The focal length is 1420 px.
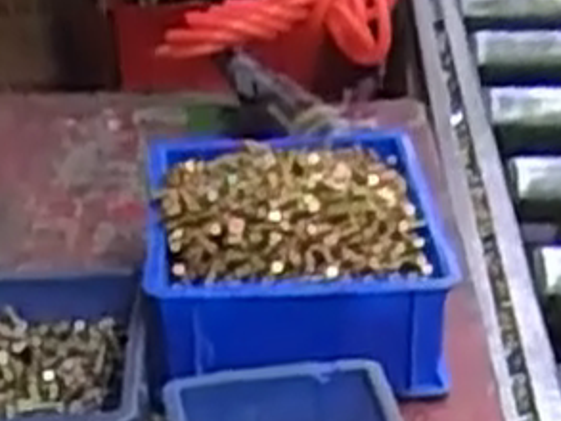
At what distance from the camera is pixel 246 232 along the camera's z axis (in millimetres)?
697

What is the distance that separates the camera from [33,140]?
103.6cm

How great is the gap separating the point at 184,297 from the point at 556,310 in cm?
34.4

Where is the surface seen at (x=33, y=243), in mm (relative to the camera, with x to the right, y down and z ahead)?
(-156, 21, 896)

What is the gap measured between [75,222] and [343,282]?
0.280 m

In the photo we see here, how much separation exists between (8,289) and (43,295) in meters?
0.017

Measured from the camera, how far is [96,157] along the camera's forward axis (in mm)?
1001

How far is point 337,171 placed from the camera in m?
0.750

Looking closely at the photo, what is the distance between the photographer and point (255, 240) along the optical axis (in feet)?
2.268

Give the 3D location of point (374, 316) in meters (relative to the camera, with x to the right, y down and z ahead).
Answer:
(0.044, 0.049, 0.657)

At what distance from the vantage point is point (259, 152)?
0.776 m

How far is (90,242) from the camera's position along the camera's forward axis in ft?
2.859

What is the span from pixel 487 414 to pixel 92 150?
1.390 feet

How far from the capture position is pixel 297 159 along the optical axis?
75.6 centimetres

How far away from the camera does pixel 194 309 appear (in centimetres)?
65.4

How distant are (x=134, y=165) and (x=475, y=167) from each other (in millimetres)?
248

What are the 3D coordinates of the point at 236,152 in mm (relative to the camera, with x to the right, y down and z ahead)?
(-25, -32, 796)
